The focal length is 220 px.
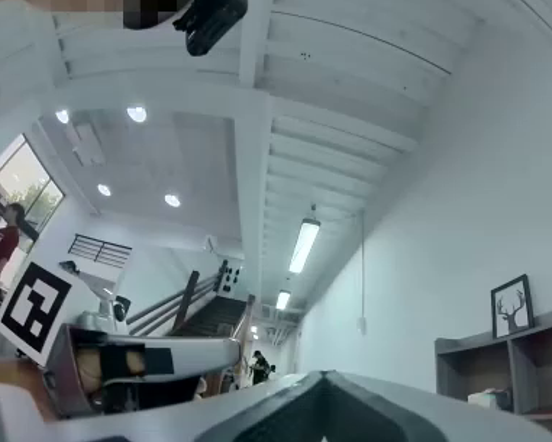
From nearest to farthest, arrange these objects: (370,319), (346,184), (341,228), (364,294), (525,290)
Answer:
(525,290) < (370,319) < (364,294) < (346,184) < (341,228)

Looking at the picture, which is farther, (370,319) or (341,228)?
(341,228)

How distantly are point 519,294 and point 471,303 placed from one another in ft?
0.779

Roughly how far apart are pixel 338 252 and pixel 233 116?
2194 mm

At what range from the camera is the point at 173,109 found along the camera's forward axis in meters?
1.712

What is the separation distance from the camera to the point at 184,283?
4773mm

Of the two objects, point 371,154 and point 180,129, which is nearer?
point 371,154

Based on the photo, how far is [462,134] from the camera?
3.005 ft

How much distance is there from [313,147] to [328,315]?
209.8cm

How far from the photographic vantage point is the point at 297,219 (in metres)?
2.806

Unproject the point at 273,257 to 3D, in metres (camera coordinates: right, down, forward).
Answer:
(-0.059, 0.606, 3.692)

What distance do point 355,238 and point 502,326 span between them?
2035mm

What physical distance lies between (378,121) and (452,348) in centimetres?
152.0

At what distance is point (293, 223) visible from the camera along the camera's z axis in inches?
113.37

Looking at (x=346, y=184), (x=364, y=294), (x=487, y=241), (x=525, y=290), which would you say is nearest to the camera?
(x=525, y=290)

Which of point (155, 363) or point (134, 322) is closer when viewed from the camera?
point (155, 363)

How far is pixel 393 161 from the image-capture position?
1.802 metres

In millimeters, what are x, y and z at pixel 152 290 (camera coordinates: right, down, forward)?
(-2164, 1104, 3529)

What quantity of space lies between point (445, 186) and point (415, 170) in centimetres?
44.2

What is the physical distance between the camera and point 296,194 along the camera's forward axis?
8.140 feet

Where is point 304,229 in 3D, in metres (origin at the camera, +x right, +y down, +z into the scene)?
(0.299, 0.087, 2.288)

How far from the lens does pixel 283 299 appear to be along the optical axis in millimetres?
4157

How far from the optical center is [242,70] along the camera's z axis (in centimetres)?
141.8
